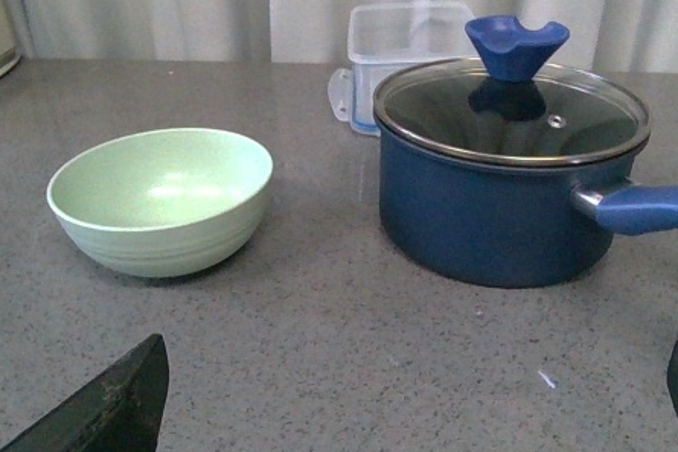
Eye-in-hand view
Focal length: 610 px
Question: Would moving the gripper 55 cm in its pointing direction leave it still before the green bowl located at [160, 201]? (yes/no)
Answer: no

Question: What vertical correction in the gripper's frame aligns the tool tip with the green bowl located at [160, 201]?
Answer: down: 14 cm

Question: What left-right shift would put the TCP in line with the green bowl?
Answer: left: 15 cm

